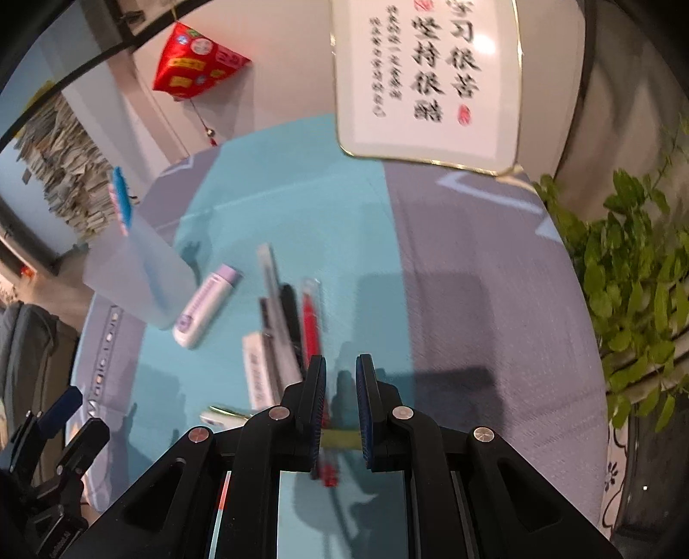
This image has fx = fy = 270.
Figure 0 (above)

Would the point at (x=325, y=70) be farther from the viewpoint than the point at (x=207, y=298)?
yep
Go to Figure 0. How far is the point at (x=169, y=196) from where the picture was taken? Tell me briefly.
Maybe 33.7 cm.
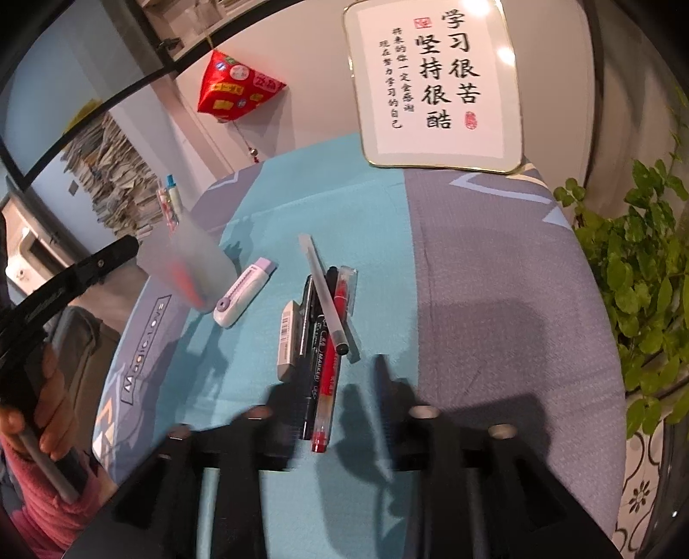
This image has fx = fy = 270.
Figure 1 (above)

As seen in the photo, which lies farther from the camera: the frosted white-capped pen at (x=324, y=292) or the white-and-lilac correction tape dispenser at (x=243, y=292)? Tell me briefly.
The white-and-lilac correction tape dispenser.
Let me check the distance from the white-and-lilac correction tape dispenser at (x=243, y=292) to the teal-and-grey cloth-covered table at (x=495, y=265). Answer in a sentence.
My estimate is 22.0 cm.
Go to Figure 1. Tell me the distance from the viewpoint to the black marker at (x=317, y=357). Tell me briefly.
Around 18.0 cm.
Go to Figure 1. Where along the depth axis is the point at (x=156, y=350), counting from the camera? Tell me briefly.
About 26.2 cm from the camera.
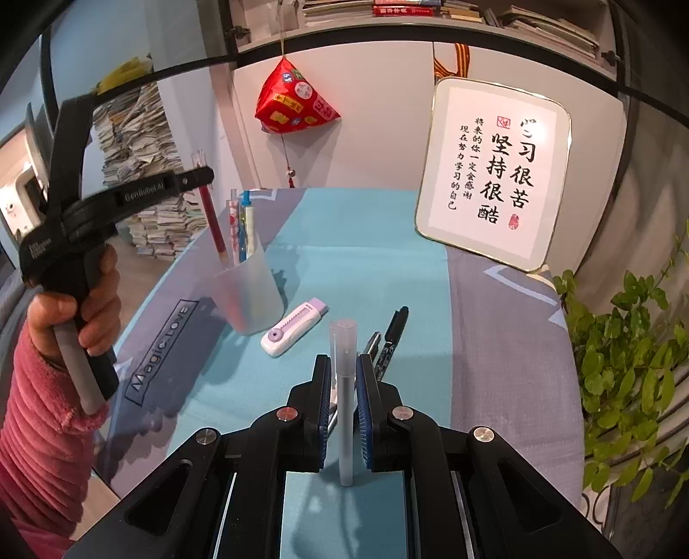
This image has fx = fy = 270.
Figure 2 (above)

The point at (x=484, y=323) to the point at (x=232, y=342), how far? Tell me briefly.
27.5 cm or so.
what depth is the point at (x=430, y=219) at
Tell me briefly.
Close to 34.2 cm.
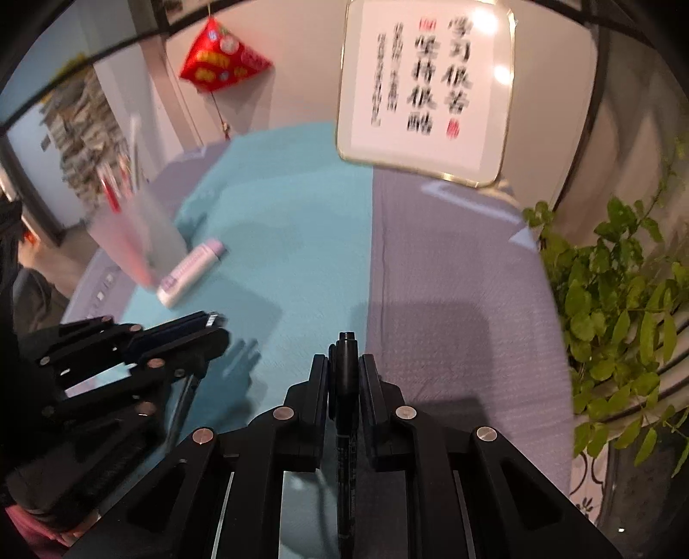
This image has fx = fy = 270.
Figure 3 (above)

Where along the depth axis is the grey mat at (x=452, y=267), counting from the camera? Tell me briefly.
Looks like 19.3 cm.
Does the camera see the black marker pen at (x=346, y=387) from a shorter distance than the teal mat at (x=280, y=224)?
yep
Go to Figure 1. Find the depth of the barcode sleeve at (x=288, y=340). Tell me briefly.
19.0 cm.
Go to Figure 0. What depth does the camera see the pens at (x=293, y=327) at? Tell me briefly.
Around 18.0 cm.
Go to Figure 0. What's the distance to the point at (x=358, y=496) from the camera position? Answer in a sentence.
Its depth is about 12.4 cm.
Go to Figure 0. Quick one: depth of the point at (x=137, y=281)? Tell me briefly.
Roughly 16.1 cm from the viewpoint.
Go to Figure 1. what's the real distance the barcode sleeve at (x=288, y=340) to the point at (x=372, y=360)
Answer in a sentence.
My estimate is 6.2 cm.
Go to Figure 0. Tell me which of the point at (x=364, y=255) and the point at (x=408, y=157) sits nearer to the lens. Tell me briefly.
Closer: the point at (x=364, y=255)
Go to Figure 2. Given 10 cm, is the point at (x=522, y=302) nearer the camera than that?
nope
